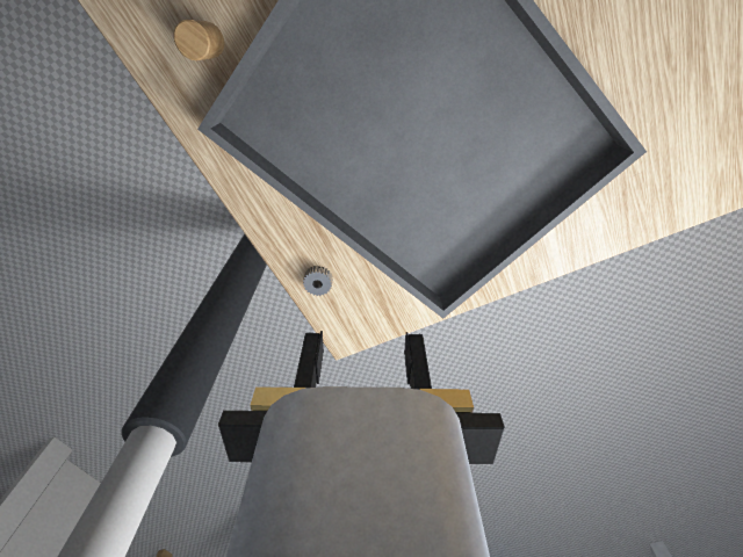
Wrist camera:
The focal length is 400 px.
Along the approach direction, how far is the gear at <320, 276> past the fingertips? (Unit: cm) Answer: 24.4
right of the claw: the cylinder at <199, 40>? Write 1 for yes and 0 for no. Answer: 0
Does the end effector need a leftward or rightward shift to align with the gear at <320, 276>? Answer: left
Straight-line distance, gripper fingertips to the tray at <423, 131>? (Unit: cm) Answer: 26.5
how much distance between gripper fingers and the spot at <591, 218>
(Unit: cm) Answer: 35.5
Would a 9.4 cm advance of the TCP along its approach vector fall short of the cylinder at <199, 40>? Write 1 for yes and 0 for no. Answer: 1
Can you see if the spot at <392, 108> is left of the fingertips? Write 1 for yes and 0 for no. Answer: 0
